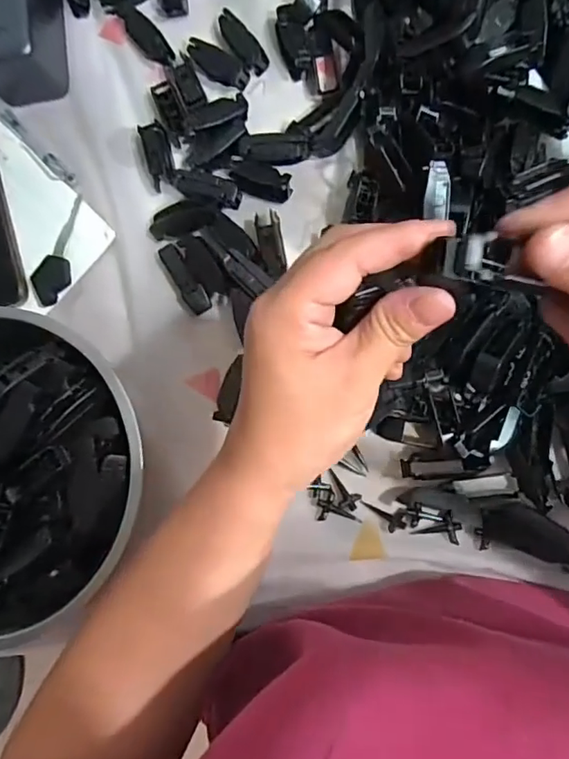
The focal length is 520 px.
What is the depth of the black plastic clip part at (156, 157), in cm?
38.9
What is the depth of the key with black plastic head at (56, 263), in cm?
38.4
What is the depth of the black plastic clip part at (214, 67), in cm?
38.7
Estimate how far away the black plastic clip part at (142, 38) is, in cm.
39.1
